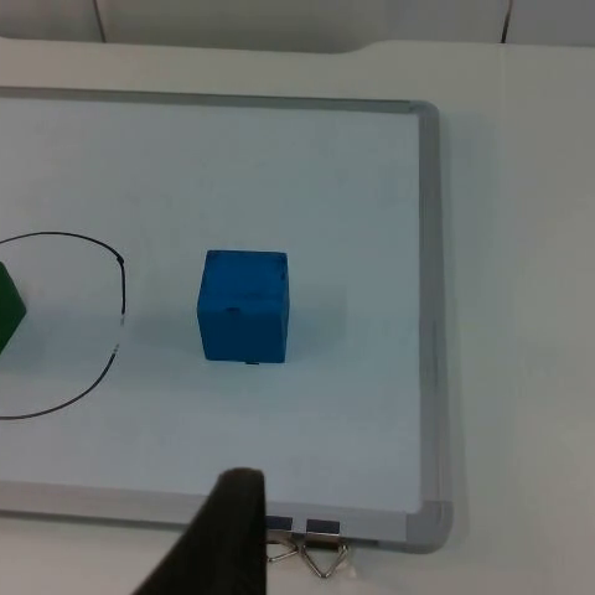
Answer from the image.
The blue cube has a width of 53 millimeters.
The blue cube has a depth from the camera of 427 millimeters.
